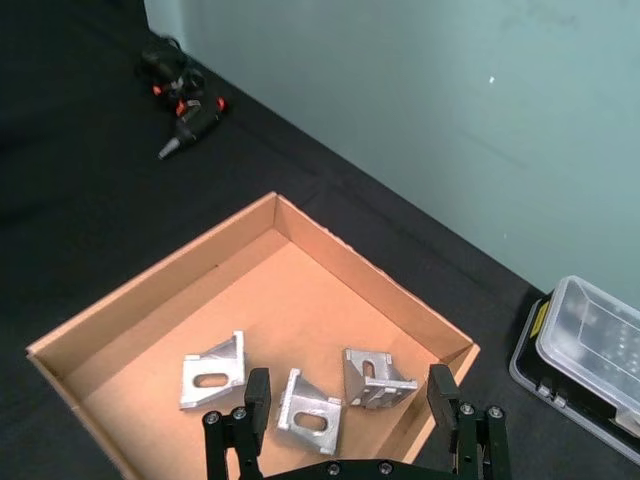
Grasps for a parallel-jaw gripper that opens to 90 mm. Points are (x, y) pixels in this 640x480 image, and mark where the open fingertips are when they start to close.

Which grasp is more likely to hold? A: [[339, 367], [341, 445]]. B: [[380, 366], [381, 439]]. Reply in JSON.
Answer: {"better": "B", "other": "slips"}

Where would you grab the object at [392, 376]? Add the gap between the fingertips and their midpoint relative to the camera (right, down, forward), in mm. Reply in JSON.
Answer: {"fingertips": [[335, 384], [366, 372]], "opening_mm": 24, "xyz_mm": [22, 94, 269]}

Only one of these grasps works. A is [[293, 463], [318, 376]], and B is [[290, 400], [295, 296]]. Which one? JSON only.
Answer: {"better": "A", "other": "finger_hits_object"}

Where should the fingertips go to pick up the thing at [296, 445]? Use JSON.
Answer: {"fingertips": [[262, 479], [333, 365]]}

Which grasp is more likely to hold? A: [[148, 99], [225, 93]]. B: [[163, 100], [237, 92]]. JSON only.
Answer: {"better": "A", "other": "slips"}

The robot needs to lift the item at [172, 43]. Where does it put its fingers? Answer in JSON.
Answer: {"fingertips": [[147, 100], [225, 91]]}

